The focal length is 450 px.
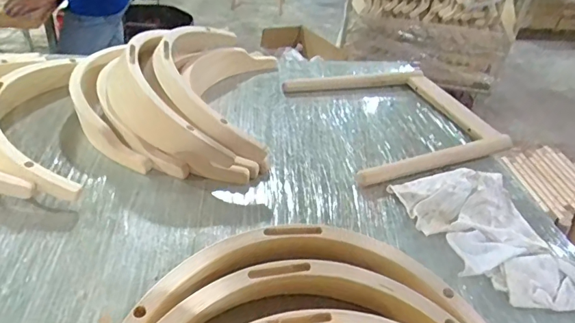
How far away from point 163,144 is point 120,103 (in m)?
0.125

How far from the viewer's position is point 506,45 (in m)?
2.450

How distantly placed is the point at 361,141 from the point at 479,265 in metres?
0.388

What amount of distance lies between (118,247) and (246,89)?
598 millimetres

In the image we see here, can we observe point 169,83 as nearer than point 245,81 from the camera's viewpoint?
Yes

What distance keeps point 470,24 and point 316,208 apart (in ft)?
6.626

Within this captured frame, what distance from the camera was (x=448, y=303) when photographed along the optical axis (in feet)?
2.073

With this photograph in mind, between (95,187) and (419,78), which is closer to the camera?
(95,187)

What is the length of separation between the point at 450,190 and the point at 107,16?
59.33 inches

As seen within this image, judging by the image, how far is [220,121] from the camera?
0.836 meters

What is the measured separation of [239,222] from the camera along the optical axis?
0.798 meters

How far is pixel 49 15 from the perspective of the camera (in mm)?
1680

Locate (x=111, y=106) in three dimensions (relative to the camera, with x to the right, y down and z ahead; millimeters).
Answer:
(-353, -110, 901)

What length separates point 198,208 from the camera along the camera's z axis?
0.818 metres

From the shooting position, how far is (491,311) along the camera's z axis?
706 mm

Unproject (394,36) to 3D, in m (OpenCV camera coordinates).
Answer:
(0.638, -0.744, 2.676)

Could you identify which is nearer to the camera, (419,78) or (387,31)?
(419,78)

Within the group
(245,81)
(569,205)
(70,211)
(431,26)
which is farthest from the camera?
(431,26)

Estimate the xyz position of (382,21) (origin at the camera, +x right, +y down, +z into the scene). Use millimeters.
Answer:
(561, -823, 2642)

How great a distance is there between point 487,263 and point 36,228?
76.3cm

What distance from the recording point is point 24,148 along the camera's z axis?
92.2cm

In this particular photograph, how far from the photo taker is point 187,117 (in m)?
0.840

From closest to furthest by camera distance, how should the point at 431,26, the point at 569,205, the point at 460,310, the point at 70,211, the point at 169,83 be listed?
the point at 460,310 < the point at 70,211 < the point at 169,83 < the point at 569,205 < the point at 431,26
